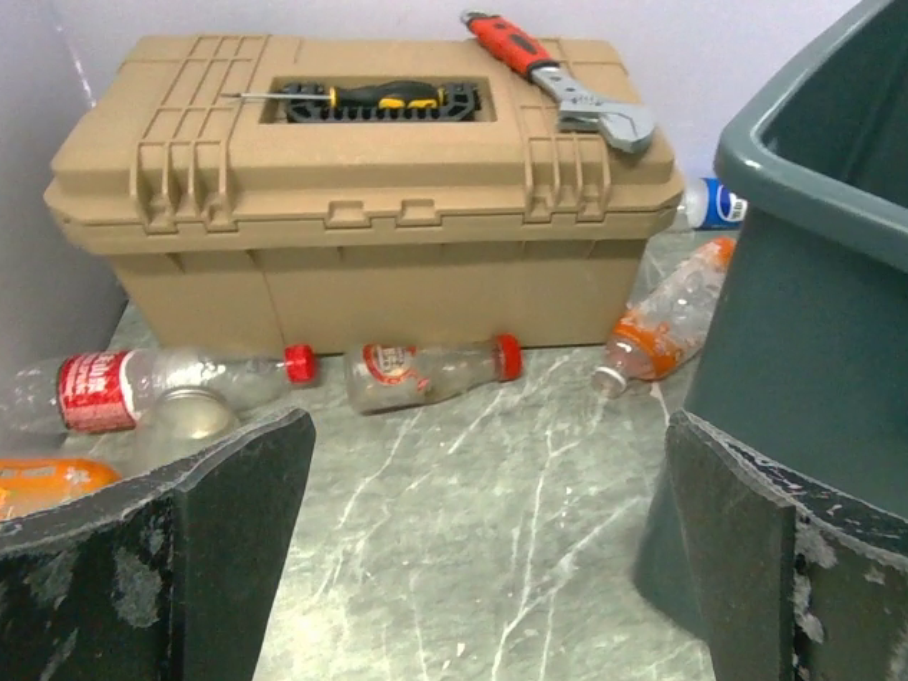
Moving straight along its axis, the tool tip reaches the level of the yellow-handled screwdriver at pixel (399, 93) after 0.362 meters.
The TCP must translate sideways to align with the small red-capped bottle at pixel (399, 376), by 0.088 meters left.
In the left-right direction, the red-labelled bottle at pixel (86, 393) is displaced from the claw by 0.320 meters left.
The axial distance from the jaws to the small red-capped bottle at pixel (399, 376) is 0.216 meters.
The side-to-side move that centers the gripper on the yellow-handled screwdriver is 0.084 meters left.
